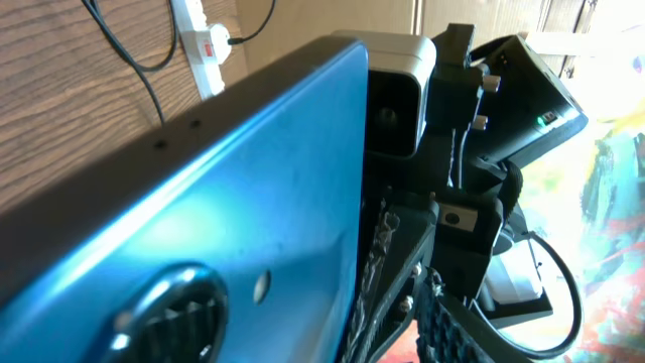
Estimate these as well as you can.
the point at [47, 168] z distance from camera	243 mm
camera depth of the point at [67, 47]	268 mm
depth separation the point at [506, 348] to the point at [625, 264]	1221 mm
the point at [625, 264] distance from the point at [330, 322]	1707 mm
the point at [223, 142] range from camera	40 mm
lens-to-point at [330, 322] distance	93 mm
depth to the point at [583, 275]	1310 mm
